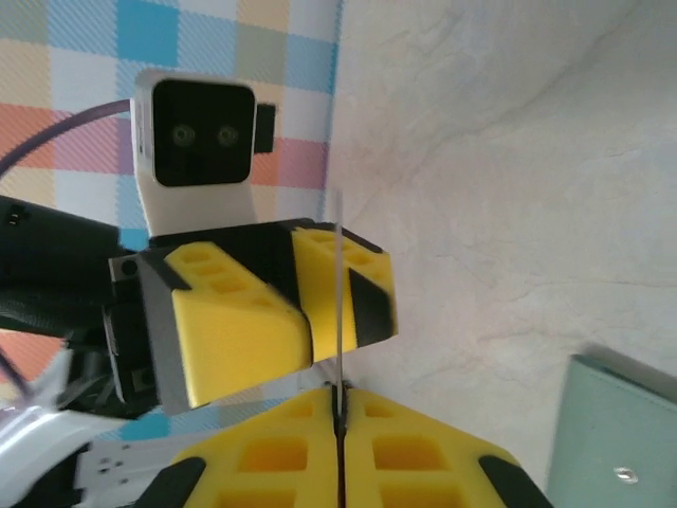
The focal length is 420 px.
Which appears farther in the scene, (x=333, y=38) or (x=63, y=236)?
(x=333, y=38)

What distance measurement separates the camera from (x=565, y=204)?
0.294 m

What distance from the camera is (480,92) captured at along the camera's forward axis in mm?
375

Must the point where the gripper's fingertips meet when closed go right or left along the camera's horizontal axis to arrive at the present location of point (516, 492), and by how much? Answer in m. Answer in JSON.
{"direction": "right", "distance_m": 0.023}

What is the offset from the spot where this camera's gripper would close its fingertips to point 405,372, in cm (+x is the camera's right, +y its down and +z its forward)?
(8.3, 10.2, 39.5)

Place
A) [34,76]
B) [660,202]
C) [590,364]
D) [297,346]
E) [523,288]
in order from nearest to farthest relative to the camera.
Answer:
1. [297,346]
2. [660,202]
3. [590,364]
4. [523,288]
5. [34,76]

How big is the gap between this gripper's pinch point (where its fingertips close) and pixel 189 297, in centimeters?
5.2

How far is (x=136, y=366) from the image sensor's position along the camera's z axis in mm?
168

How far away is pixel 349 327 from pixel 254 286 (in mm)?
41

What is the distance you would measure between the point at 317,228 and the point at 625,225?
20.1cm

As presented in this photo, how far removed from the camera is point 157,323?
0.434ft

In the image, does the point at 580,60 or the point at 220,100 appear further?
the point at 580,60

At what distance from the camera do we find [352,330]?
14.8 cm

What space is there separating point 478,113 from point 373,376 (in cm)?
35.4

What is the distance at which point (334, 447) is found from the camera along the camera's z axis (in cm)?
6.7

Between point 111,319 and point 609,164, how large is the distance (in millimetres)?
294

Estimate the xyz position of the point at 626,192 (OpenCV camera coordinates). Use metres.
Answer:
(0.181, -0.039, 0.254)

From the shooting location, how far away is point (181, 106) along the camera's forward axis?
156mm

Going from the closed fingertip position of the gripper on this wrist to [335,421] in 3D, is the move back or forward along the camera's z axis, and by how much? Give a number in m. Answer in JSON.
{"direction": "back", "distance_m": 0.018}

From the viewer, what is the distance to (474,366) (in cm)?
37.9

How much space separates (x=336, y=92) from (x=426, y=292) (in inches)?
16.11

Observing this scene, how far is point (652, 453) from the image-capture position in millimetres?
235

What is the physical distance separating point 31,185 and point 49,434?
0.472 metres

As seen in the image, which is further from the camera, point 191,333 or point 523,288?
point 523,288

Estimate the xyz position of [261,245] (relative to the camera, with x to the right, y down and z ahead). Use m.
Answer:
(-0.032, -0.005, 0.186)

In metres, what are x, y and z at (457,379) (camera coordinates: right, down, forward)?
(0.120, 0.120, 0.401)

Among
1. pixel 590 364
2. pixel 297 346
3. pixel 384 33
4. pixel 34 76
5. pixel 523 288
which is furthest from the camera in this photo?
pixel 34 76
